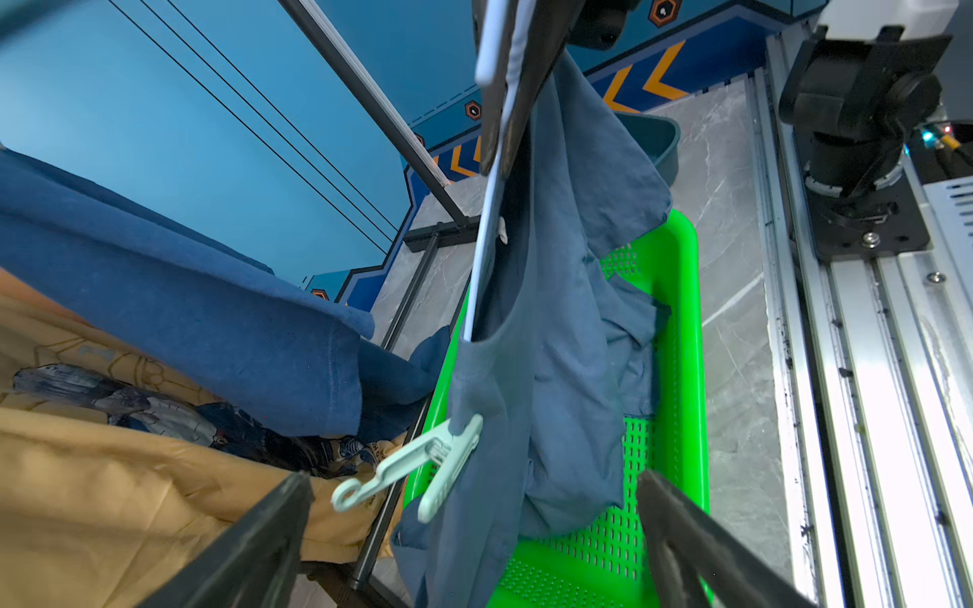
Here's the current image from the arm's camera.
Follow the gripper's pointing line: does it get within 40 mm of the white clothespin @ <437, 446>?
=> No.
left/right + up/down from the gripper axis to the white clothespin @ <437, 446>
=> The gripper should go 20 mm to the left and 55 mm down.
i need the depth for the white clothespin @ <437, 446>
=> 175 mm from the camera.
